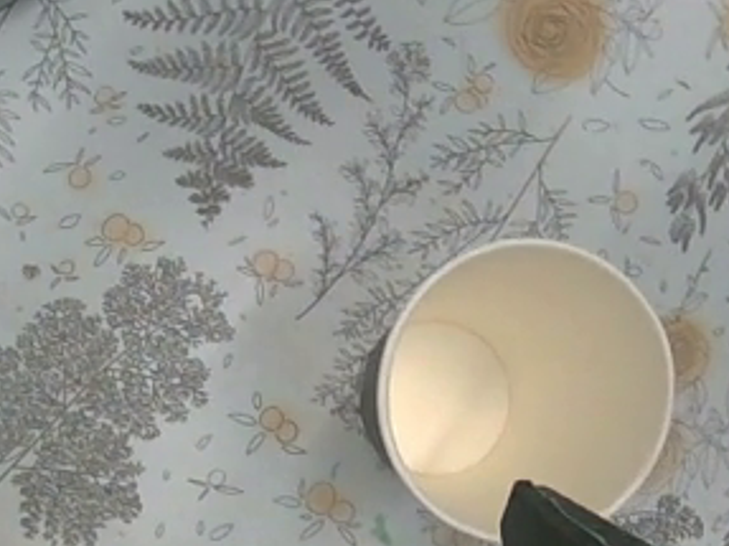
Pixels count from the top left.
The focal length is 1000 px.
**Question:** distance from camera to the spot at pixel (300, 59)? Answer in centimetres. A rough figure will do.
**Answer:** 41

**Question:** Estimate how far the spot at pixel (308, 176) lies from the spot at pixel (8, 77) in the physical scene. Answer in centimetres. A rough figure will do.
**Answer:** 12

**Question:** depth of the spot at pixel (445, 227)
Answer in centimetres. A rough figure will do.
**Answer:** 41

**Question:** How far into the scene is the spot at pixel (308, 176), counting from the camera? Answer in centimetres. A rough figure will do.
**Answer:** 40

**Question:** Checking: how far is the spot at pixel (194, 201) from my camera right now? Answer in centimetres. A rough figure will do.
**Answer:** 39

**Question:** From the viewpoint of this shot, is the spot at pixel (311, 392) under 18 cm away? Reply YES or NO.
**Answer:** NO.

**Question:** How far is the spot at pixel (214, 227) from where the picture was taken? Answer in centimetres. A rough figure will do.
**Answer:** 39

